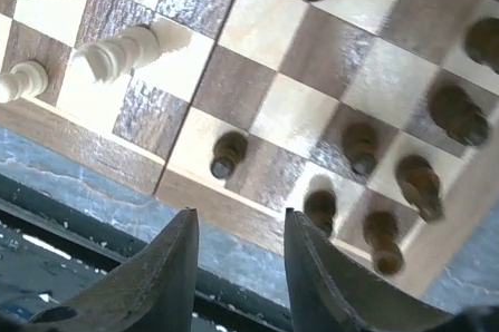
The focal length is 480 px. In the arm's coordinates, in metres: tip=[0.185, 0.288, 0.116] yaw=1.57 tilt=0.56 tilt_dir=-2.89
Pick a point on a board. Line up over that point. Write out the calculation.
Board: at (279, 68)
Going straight down, the gripper lands at: (267, 146)
Gap right in the image ≈ 0.005 m
Gap up in the image ≈ 0.036 m
Image right, in the arm's axes = (cos(yaw), sin(yaw)) = (cos(1.57), sin(1.57)) = (0.001, 1.000)
Image up, in the arm's axes = (-sin(yaw), cos(yaw)) = (-1.000, 0.001)
Move = gap right * image right + gap up * image up = 0.005 * (0.001, 1.000) + 0.036 * (-1.000, 0.001) = (-0.036, 0.005) m
Target = tip + move = (0.185, 0.288) + (-0.036, 0.005) = (0.149, 0.293) m
Length of the move = sqrt((-0.036)^2 + 0.005^2) = 0.036 m
Already lined up (within 0.02 m)? 0.036 >= 0.02, so no
